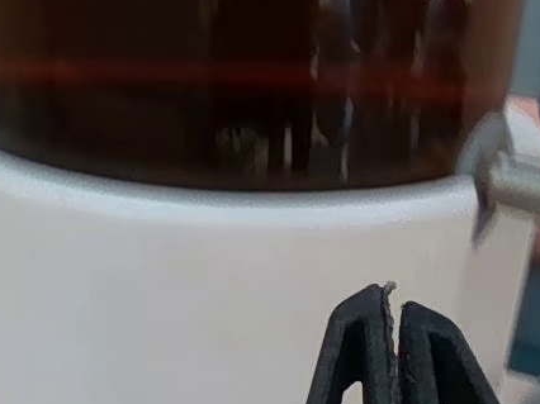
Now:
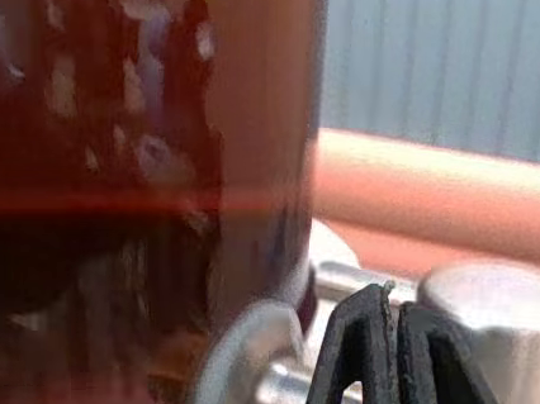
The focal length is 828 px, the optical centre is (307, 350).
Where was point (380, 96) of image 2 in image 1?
hidden
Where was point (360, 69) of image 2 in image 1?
hidden
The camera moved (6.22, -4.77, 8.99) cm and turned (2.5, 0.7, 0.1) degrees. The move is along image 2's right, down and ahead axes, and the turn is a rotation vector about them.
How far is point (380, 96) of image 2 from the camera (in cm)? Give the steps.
In image 1: hidden, so can't triangulate
Estimated depth ≈ 110.7 cm
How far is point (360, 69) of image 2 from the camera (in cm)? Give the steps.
In image 1: hidden, so can't triangulate
Estimated depth ≈ 110.2 cm
